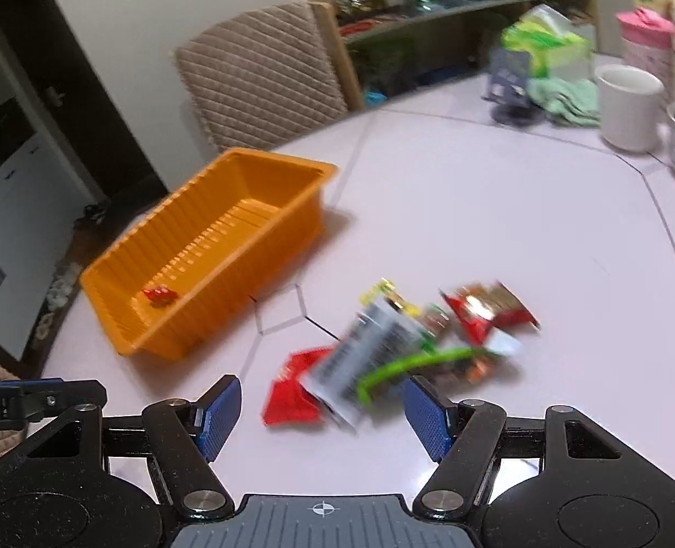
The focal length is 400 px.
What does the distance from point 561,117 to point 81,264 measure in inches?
107.73

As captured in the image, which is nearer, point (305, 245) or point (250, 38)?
point (305, 245)

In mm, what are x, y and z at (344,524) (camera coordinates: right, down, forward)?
(1, 37, 51)

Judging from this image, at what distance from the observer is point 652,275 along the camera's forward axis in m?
0.268

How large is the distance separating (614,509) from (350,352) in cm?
23.3

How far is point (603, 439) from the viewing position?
0.068m

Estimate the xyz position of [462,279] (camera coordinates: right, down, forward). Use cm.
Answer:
(10.7, 0.5, 33.7)

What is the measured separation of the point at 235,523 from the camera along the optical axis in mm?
50

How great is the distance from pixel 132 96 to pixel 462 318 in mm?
1428

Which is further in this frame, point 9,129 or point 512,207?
point 9,129

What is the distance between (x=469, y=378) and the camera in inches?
10.05

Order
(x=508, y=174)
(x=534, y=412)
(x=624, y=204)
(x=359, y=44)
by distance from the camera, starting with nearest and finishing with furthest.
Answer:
1. (x=534, y=412)
2. (x=624, y=204)
3. (x=508, y=174)
4. (x=359, y=44)

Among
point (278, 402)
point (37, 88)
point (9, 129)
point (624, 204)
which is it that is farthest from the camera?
point (37, 88)

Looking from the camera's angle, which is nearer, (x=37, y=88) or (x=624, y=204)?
(x=624, y=204)

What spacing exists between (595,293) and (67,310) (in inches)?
26.77

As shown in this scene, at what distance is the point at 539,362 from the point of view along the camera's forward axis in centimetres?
26.1

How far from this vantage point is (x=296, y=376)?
0.287 metres

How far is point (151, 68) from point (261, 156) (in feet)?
3.483

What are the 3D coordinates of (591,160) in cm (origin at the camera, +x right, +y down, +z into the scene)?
(29.6, -13.4, 39.2)

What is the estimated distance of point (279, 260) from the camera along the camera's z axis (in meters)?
0.420

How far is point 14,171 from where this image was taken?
1993 mm

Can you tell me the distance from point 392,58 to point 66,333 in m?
1.343

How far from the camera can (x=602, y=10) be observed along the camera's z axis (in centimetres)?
90.6
